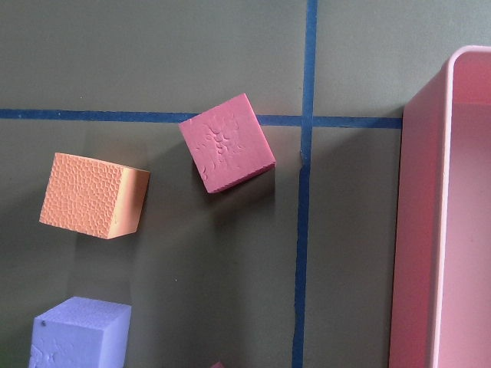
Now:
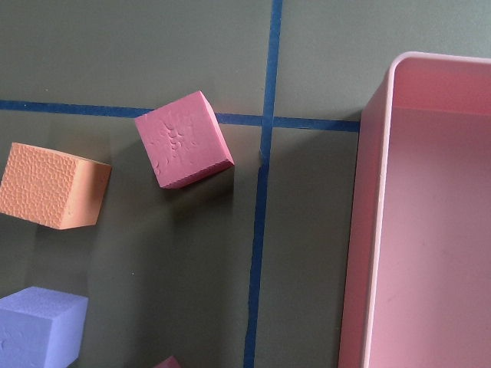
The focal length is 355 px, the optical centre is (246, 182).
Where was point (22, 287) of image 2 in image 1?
[64, 297]
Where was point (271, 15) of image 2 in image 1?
[306, 13]
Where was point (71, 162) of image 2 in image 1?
[116, 170]
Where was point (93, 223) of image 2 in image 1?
[135, 230]
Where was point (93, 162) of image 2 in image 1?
[135, 170]
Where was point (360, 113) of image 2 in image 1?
[402, 109]
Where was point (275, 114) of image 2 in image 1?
[314, 114]
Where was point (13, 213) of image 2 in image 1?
[59, 224]
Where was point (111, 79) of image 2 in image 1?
[146, 84]
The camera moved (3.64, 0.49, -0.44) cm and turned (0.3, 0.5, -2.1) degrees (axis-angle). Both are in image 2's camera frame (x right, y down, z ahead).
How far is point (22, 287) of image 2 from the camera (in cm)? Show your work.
In image 1: (64, 297)
Lens distortion: small
Without the rotation = (64, 297) rotated by (-0.3, -0.5, 2.1) degrees = (56, 293)
Parallax in x = 56 − 22 = 34 px
Pixels from centre = 56 − 246 = -190 px
Depth = (focal length × move right − pixels from centre × move ahead) ÷ parallax = (355 × 3.64 − (-190) × (-0.44)) ÷ 34 = (1292.2 − 83.6) ÷ 34 = 1208.6 ÷ 34 = 35.5 cm
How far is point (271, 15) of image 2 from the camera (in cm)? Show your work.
In image 1: (306, 13)
Lens distortion: small
Without the rotation = (306, 13) rotated by (-0.3, -0.5, 2.1) degrees = (309, 18)
Parallax in x = 309 − 271 = 38 px
Pixels from centre = 309 − 246 = 63 px
Depth = (focal length × move right − pixels from centre × move ahead) ÷ parallax = (355 × 3.64 − 63 × (-0.44)) ÷ 38 = (1292.2 − (-27.72)) ÷ 38 = 1319.92 ÷ 38 = 34.7 cm
